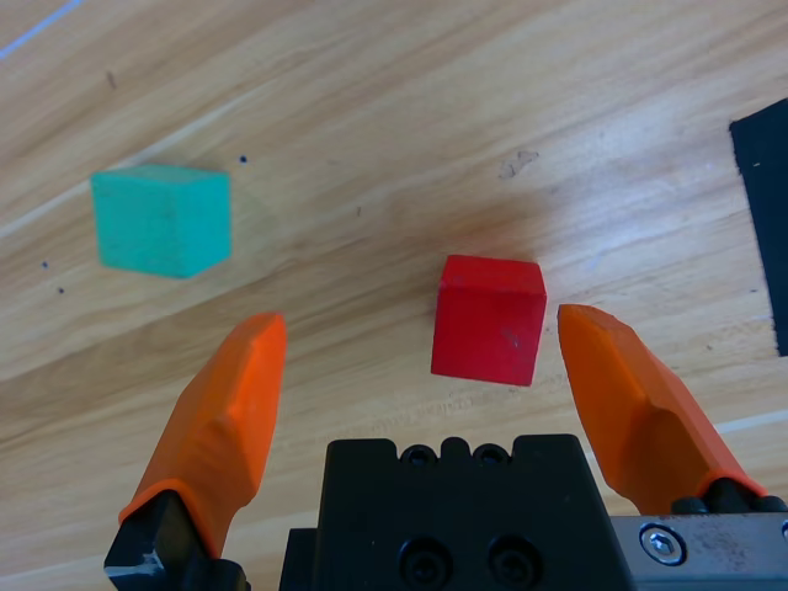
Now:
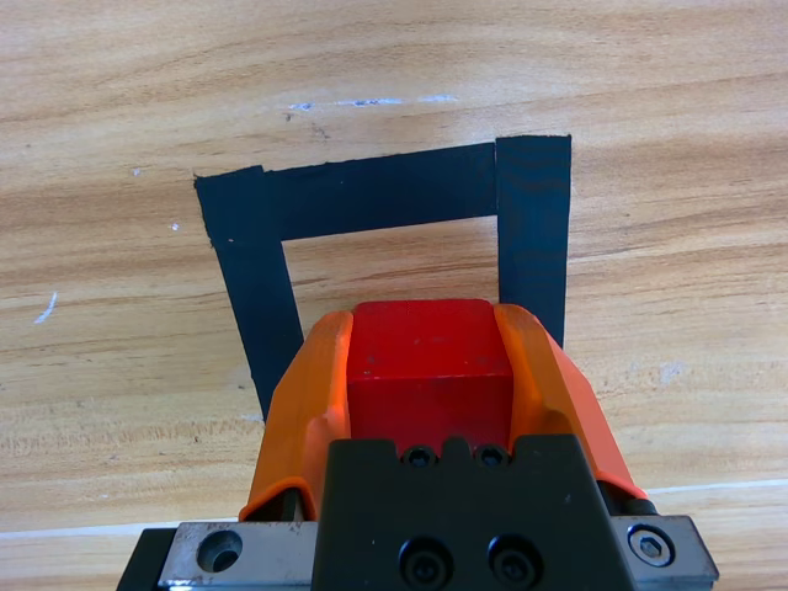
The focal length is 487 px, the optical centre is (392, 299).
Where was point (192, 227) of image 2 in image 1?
[724, 162]
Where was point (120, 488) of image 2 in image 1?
hidden
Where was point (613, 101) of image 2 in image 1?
out of view
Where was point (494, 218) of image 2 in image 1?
out of view
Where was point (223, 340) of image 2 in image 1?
[741, 251]
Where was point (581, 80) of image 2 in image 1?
out of view
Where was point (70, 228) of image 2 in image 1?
[624, 188]
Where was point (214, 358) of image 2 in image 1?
[732, 270]
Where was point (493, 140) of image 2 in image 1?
out of view
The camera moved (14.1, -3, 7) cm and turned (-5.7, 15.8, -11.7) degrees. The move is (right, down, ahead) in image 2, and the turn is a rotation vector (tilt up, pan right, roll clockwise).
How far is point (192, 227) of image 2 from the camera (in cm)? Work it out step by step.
Same point in image 1: (724, 162)
Lens distortion: small
Corrected for the turn = (724, 162) rotated by (5.7, -15.8, 11.7) degrees = (583, 181)
Parallax in x = 583 - 192 = 391 px
Pixels from centre = 583 - 392 = 191 px
Depth = (focal length * move right - pixels from centre * move ahead) / parallax = (487 * 14.1 - 191 * 7) / 391 = (6866.7 - 1337) / 391 = 5529.7 / 391 = 14.1 cm
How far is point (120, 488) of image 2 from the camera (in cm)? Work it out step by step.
Same point in image 1: hidden, so can't triangulate
Depth by eye ~ 18.4 cm
